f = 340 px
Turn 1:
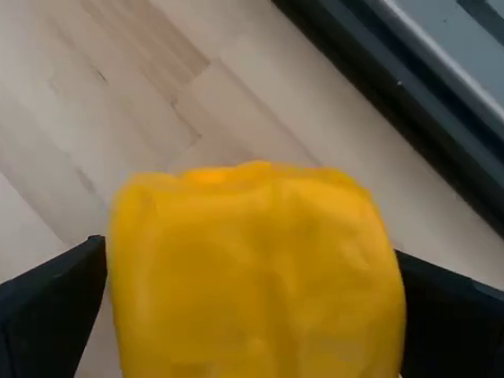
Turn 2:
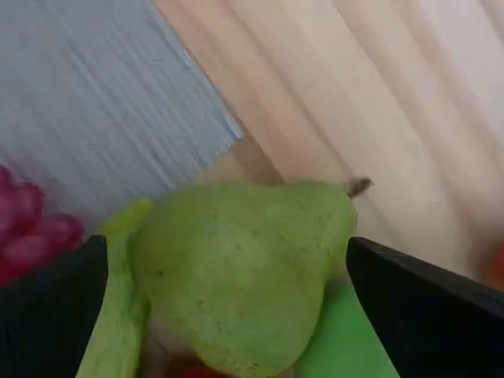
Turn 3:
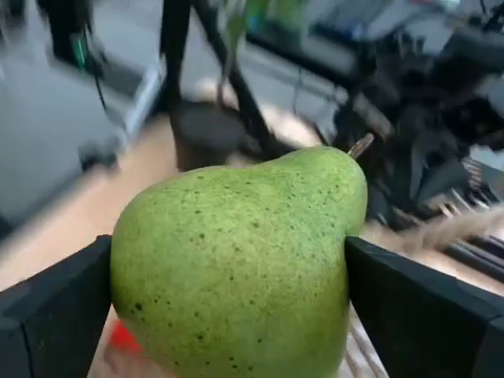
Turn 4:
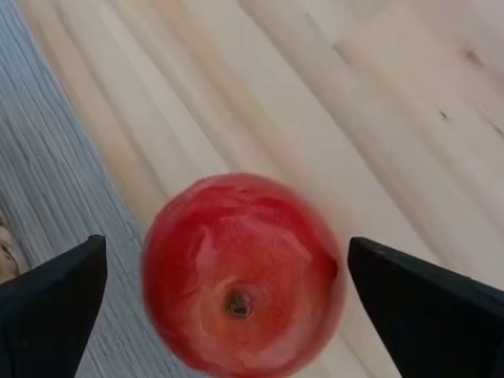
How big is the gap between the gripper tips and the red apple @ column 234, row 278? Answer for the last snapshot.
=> 0.01m.
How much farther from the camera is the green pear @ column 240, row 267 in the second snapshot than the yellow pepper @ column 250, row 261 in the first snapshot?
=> 0.05m.
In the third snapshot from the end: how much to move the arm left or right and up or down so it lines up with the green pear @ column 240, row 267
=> 0.00m right / 0.01m down.
